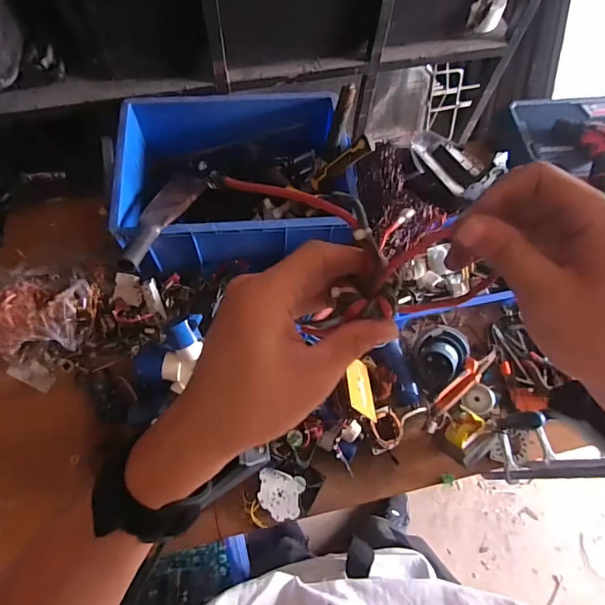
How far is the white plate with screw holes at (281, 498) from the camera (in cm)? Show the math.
Edge pixels: (277, 469), (277, 522)
Actual size ≈ 9.4 cm
Apparent size = 522 - 469 = 53 px
Focal length ≈ 420 px
Depth = focal length · actual size / apparent size = 420 · 9.4 / 53 = 74.5 cm
